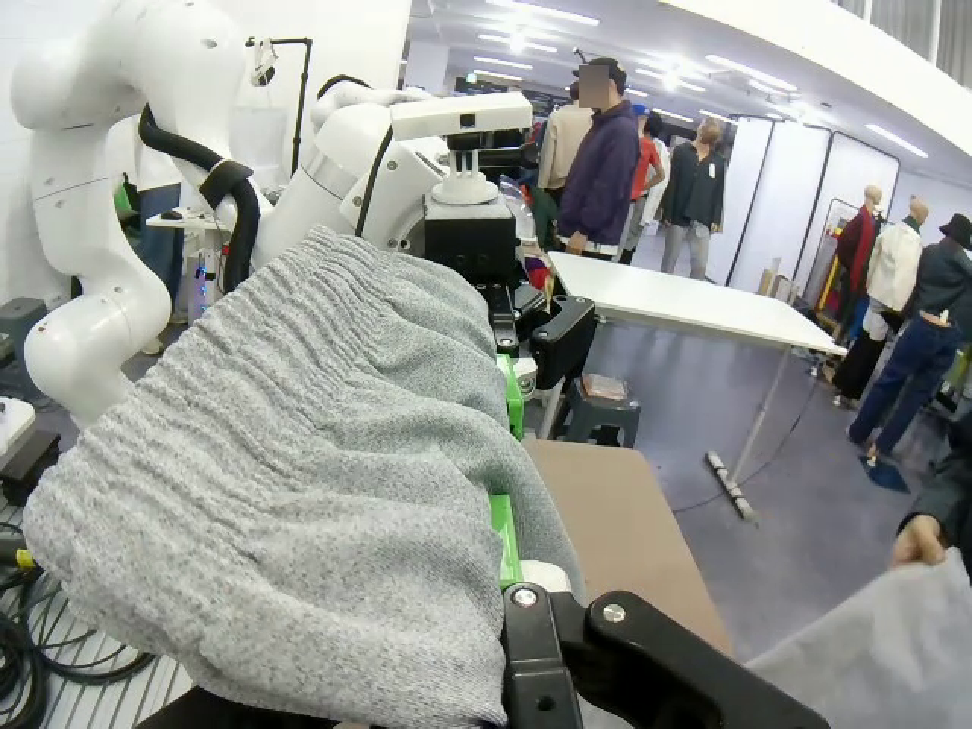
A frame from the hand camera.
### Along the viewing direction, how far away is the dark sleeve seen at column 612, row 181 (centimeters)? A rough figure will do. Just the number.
241

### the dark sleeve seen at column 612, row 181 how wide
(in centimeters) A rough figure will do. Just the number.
19

